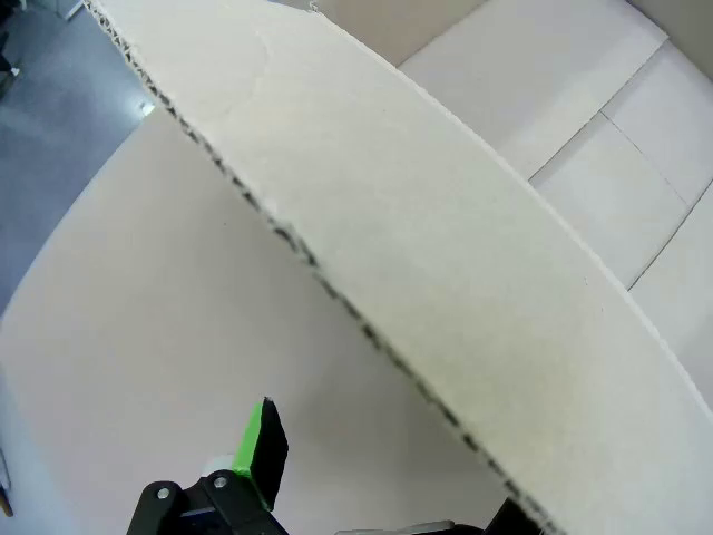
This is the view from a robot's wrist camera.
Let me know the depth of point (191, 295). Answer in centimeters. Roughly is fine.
Approximately 28cm
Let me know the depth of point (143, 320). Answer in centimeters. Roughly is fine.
Approximately 28cm
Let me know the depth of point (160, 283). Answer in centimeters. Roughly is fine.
Approximately 28cm
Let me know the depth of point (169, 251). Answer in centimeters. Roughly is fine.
Approximately 29cm
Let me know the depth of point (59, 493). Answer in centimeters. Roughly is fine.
Approximately 29cm
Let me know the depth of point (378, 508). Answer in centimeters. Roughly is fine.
Approximately 23cm
